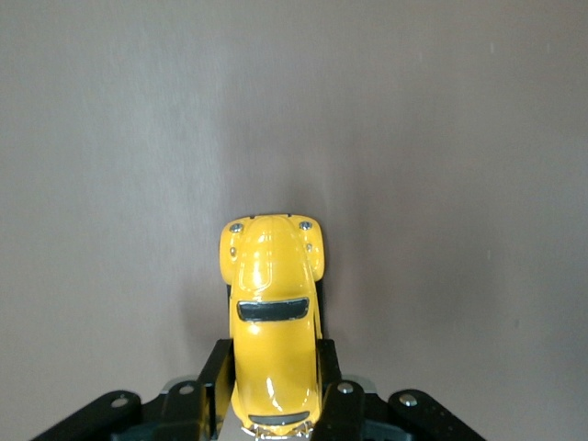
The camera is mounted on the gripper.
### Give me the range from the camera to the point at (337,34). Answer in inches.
6.5 in

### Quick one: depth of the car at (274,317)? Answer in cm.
14.3 cm

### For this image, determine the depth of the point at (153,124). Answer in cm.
16.6 cm

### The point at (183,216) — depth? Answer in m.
0.170 m

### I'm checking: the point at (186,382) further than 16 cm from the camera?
No

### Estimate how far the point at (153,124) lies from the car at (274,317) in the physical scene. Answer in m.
0.105 m

